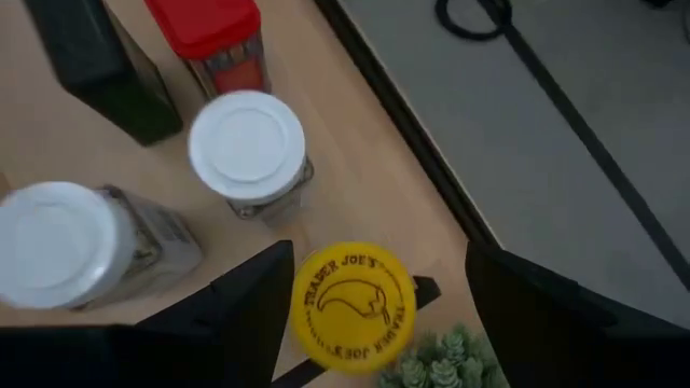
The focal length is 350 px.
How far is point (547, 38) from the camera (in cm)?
144.9
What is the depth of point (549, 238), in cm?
129.2
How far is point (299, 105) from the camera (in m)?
0.25
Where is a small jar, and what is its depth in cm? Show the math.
Location: (248, 149)
Edge pixels: (217, 192), (294, 114)
Size in the image = √((294 - 217)² + (192 - 114)²) = 110 px
True size ≈ 4.2 cm
Depth = focal length · true size / size in the image = 350 · 4.2 / 110 = 13.4 cm
